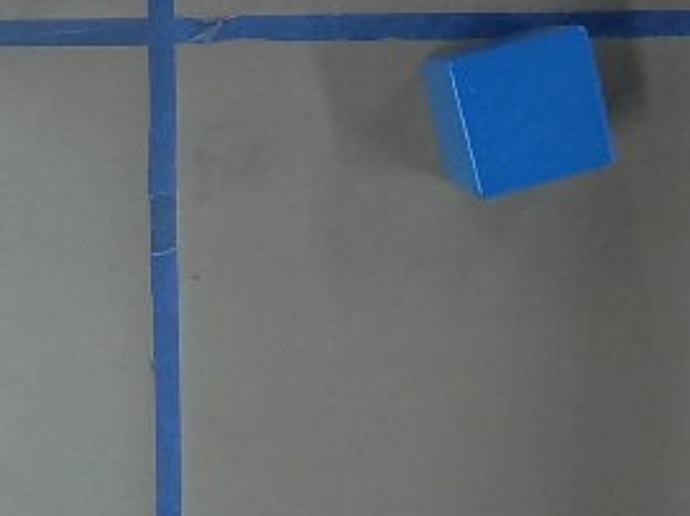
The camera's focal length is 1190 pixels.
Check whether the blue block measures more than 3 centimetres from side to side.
yes
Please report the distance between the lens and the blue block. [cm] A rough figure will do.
41
